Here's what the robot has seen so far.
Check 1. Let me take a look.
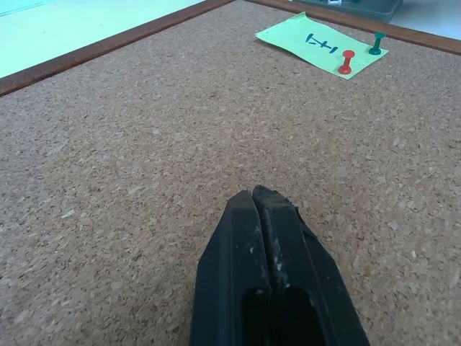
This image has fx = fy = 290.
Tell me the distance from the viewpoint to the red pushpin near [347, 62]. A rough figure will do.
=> It's 163 mm away.
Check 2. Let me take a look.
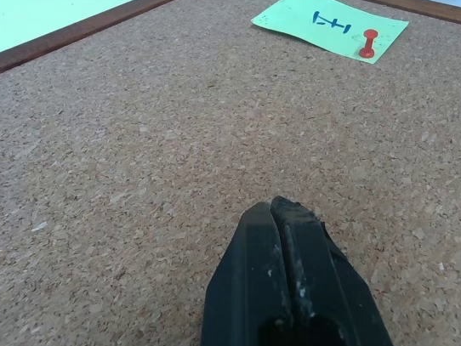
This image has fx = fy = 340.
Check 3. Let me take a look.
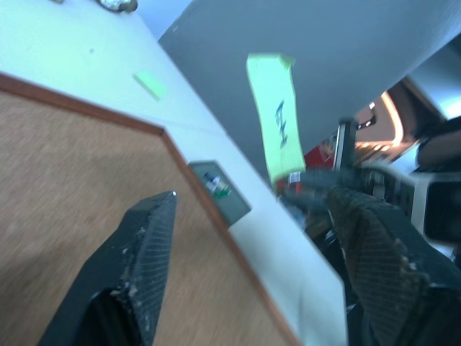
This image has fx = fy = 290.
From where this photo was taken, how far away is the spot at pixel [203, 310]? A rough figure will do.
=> Depth: 196 mm.
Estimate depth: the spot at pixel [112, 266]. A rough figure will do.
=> Somewhere near 61 mm.
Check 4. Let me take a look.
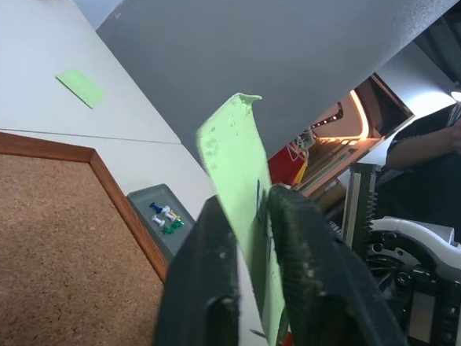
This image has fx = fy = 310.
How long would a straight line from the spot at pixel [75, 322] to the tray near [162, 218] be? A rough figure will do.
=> ~173 mm
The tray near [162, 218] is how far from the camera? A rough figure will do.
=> It's about 335 mm away.
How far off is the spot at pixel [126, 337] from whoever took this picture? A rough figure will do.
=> Roughly 183 mm from the viewpoint.
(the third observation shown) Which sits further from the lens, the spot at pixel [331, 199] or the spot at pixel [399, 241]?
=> The spot at pixel [331, 199], I'd say.
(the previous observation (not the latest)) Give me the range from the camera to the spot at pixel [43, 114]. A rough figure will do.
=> Around 200 mm.
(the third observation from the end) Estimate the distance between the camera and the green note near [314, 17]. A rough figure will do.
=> 193 mm.
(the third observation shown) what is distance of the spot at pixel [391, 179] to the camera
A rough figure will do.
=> Around 197 mm.
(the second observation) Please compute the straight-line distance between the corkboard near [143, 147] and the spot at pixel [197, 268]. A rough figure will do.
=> About 56 mm.
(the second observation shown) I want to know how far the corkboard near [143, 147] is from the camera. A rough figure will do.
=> Its depth is about 129 mm.
